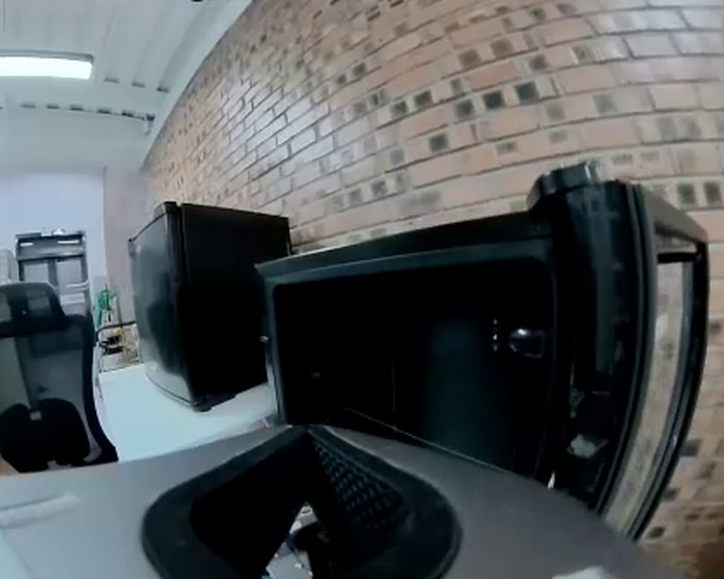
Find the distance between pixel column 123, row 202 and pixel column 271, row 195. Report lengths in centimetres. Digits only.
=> 344.9
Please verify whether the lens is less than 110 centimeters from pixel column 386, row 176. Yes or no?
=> Yes.
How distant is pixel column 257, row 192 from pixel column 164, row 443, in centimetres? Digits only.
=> 83.4
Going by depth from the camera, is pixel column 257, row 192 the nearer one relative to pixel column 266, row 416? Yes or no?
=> No.
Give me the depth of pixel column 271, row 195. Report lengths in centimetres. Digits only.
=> 82.6
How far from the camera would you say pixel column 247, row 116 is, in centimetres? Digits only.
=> 86.1
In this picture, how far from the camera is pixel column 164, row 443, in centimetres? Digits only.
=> 33.9
